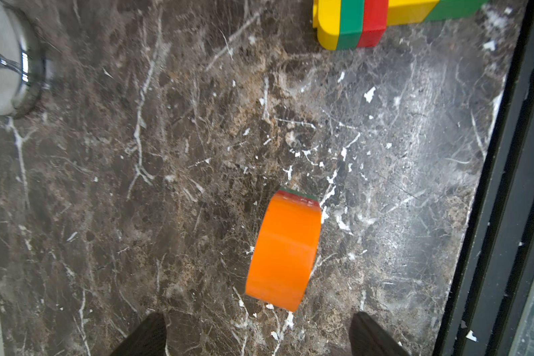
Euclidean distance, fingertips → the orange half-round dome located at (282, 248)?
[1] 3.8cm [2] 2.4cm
[1]
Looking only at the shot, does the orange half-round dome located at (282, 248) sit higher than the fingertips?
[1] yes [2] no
[1]
